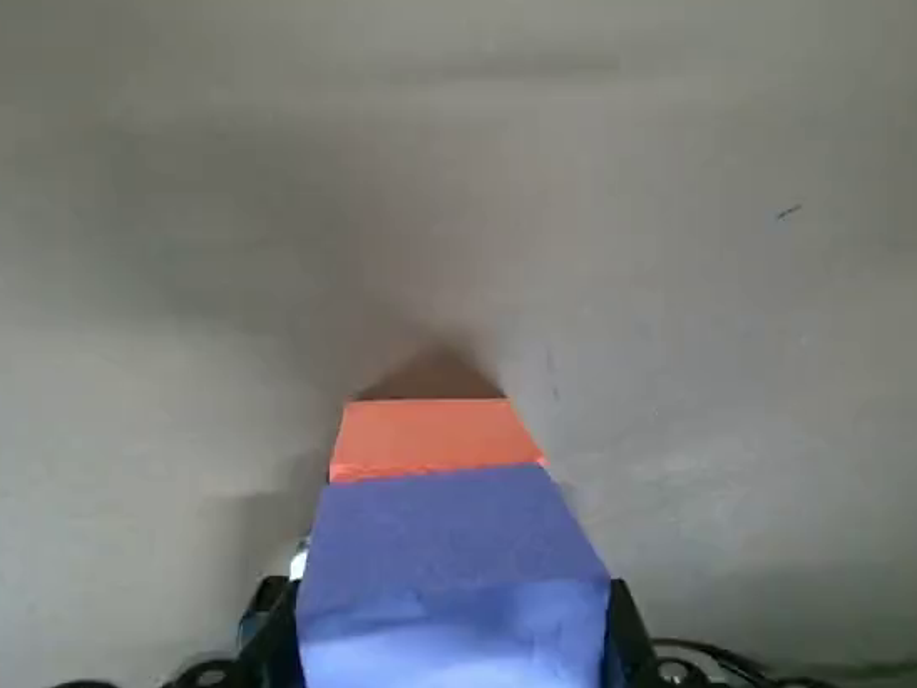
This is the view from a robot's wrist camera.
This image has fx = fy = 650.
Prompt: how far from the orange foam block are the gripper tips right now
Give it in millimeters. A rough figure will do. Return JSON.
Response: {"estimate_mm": 58}

